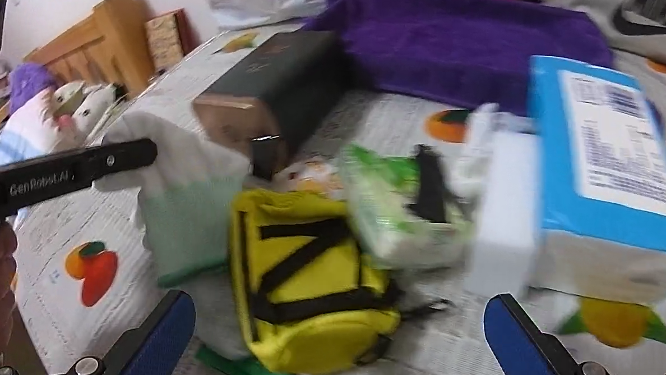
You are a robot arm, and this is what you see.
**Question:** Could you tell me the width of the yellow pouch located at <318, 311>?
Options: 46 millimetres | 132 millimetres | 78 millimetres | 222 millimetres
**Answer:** 78 millimetres

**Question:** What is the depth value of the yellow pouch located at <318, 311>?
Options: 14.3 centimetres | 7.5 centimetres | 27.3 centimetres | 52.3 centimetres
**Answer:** 14.3 centimetres

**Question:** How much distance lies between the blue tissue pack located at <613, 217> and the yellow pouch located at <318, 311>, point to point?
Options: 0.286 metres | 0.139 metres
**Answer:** 0.139 metres

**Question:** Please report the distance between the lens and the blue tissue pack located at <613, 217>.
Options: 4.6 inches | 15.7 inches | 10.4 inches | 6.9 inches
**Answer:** 4.6 inches

